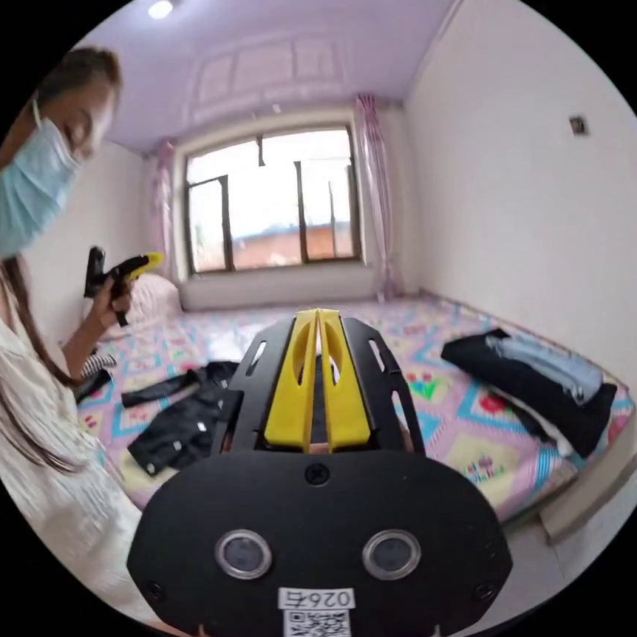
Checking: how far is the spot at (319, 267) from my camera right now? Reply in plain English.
Roughly 2.13 meters.
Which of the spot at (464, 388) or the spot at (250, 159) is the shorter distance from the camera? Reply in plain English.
Pretty sure it's the spot at (464, 388).
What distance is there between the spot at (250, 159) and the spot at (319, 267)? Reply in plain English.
About 1.56 meters, straight-line.
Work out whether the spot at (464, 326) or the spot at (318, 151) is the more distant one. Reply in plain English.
My answer is the spot at (318, 151).
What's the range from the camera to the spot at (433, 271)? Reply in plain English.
The spot at (433, 271) sits about 1.69 meters away.
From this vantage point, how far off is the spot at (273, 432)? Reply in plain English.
Depth: 0.06 meters.
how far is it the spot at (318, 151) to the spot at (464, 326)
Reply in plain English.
Close to 2.26 meters.
